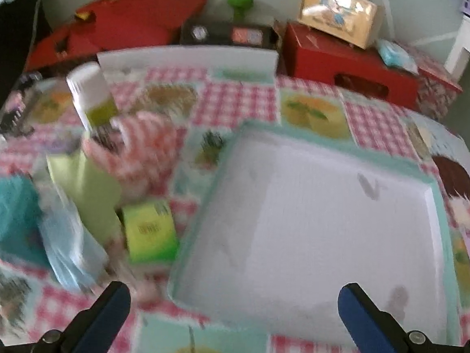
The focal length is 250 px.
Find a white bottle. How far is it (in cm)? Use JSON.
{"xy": [91, 94], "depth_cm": 26.5}
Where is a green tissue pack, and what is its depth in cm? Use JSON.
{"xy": [151, 232], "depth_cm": 21.4}
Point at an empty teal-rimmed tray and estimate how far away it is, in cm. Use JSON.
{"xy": [309, 216], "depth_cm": 25.7}
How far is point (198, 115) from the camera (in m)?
0.343
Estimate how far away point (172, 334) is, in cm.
19.4
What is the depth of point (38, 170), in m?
0.288
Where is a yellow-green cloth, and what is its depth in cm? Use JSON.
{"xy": [90, 184], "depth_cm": 20.5}
